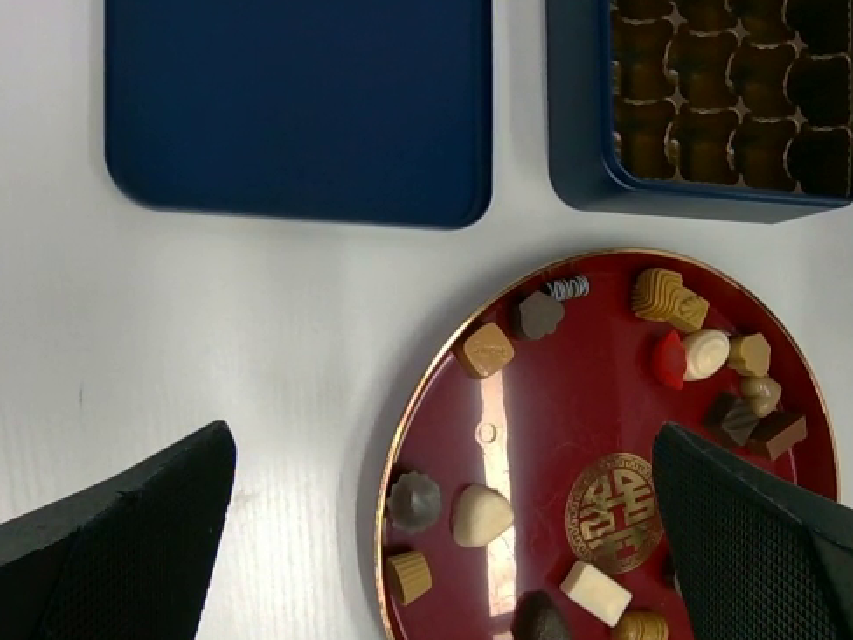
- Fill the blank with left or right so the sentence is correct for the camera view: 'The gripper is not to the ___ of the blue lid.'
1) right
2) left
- 2)
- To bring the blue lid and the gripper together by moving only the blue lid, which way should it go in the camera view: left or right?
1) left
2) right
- 2)
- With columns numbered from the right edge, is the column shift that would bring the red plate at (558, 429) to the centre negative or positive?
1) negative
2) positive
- 2)
